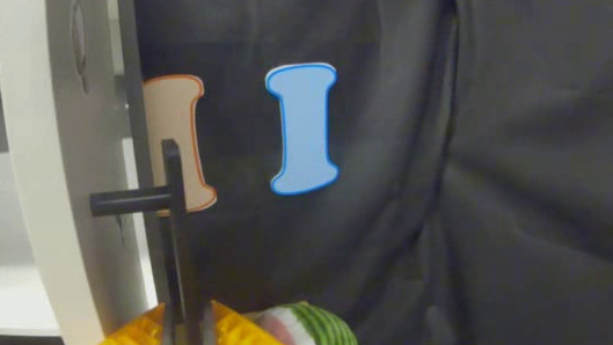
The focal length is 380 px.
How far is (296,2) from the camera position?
68.0 centimetres

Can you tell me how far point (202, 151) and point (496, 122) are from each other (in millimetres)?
639

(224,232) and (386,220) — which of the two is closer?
(224,232)

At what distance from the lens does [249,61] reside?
2.234 ft

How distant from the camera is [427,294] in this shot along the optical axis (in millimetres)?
1033

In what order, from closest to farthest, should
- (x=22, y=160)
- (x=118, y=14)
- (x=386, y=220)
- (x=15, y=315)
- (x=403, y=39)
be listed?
(x=22, y=160) → (x=118, y=14) → (x=15, y=315) → (x=403, y=39) → (x=386, y=220)

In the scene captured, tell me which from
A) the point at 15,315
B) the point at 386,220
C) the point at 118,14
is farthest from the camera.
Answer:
the point at 386,220

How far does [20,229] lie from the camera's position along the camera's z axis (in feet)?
1.765

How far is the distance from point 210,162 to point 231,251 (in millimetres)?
236

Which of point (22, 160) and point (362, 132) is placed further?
point (362, 132)

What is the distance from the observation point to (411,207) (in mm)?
912

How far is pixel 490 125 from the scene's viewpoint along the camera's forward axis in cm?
76.0

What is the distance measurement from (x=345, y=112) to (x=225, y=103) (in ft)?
0.840

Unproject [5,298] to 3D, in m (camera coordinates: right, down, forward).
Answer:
(-0.422, 0.229, 0.387)

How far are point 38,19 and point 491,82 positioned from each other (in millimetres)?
845

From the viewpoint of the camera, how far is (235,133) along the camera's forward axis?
712 mm

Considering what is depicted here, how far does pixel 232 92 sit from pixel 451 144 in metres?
0.538

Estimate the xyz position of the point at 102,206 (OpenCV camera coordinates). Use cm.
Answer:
(-7.0, 1.5, 11.5)

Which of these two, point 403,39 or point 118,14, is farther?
point 403,39

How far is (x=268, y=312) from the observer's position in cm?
77.8

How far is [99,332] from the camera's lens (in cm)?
10.2

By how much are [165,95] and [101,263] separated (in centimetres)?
58.7

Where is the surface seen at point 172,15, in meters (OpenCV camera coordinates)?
(-0.233, -0.335, 0.604)
